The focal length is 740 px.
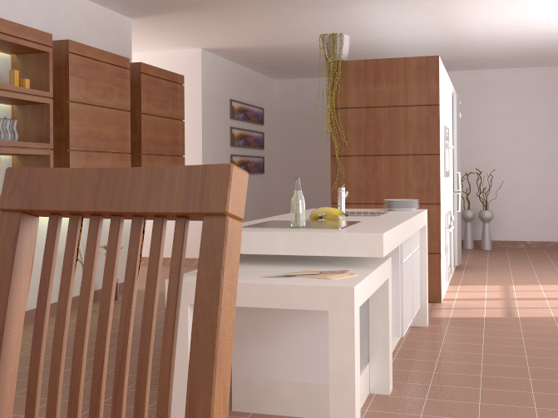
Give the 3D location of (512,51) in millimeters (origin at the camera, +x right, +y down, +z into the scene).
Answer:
(2805, -1889, 8845)

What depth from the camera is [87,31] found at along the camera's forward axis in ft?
19.5

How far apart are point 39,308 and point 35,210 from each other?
0.12 meters

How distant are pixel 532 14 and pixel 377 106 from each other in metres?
1.89

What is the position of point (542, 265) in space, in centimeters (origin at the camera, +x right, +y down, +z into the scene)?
(296, 63, 839)

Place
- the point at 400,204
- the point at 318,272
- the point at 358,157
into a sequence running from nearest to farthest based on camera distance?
the point at 318,272 → the point at 400,204 → the point at 358,157

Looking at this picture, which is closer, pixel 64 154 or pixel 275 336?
pixel 275 336

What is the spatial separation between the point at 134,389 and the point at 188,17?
4020mm

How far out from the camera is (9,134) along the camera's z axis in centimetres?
461

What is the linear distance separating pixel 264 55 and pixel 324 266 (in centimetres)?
600

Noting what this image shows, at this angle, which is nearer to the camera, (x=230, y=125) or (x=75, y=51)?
(x=75, y=51)

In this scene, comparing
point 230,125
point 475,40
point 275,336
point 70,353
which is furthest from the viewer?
point 230,125

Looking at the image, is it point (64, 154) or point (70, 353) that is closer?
point (70, 353)

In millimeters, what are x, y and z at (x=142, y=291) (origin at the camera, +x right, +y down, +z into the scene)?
(-1239, 745, 6709)

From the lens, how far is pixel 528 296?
249 inches

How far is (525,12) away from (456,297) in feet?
8.71

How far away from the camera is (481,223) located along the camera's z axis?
10.5 meters

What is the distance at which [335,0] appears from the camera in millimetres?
6083

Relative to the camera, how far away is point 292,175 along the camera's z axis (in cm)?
1119

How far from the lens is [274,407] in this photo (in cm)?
326

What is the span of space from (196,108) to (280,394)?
556cm

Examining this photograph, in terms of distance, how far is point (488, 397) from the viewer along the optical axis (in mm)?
3507

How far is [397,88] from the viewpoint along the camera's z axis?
6030 mm
